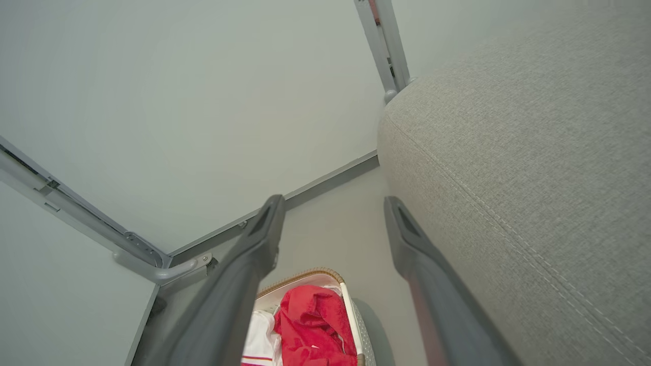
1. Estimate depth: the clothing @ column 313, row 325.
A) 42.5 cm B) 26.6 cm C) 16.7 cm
A
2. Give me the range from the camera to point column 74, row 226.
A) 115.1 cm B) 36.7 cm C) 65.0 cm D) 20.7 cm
C
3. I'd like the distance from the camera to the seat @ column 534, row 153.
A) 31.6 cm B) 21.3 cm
B
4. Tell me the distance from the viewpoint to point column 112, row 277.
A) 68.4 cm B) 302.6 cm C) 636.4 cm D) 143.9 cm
A
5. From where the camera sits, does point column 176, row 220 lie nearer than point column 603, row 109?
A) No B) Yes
A
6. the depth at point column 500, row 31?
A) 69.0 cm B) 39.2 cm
B
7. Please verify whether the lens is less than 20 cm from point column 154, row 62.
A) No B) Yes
A
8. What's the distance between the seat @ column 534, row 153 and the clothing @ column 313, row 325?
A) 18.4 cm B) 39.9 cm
B
